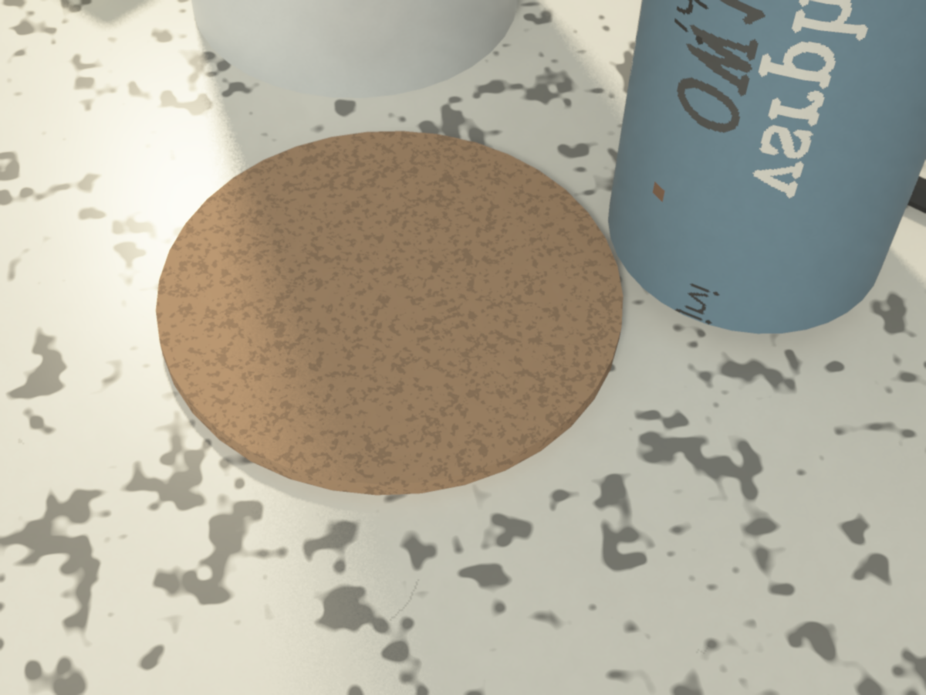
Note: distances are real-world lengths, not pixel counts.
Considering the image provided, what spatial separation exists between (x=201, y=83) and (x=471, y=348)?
0.111 meters

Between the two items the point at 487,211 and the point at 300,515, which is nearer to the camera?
the point at 300,515

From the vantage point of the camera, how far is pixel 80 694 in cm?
22.9

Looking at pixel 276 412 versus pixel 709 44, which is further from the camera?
pixel 276 412

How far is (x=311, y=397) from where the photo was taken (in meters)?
0.266

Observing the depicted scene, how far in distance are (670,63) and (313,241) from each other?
0.092 meters

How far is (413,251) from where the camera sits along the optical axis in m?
0.291

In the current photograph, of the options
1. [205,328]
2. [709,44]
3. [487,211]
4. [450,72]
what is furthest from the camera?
[450,72]

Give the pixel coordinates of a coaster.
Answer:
(389,312)

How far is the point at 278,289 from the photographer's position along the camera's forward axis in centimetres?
28.3

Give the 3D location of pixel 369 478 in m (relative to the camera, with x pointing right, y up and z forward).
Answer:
(-0.018, -0.025, 0.254)

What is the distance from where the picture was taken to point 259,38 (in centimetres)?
32.1

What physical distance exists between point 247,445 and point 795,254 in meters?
0.114

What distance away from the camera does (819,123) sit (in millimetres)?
231

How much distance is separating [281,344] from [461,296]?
4.0cm

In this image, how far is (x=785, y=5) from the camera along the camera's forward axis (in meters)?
0.215

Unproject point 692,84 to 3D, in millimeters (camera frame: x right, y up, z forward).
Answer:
(42, 48, 238)

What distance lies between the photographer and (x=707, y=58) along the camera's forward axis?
23.2 cm
